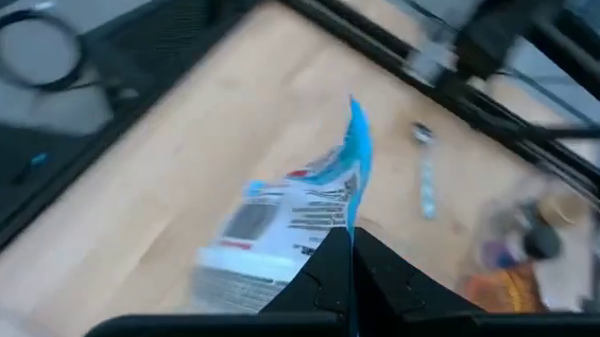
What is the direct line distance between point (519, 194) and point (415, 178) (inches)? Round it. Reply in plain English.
The 3D distance between point (519, 194) and point (415, 178) comes to 8 inches.
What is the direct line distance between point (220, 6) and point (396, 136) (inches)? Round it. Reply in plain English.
The 3D distance between point (220, 6) and point (396, 136) comes to 14 inches.
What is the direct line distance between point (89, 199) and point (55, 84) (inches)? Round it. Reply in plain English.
The 3D distance between point (89, 199) and point (55, 84) comes to 47 inches.
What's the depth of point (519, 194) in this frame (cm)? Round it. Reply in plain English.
The distance from the camera to point (519, 194) is 58 centimetres.
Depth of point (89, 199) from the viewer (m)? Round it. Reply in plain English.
From where the picture was taken, point (89, 199) is about 0.39 metres away.
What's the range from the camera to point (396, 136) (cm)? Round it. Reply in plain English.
From the viewpoint of this photo, point (396, 136) is 56 centimetres away.
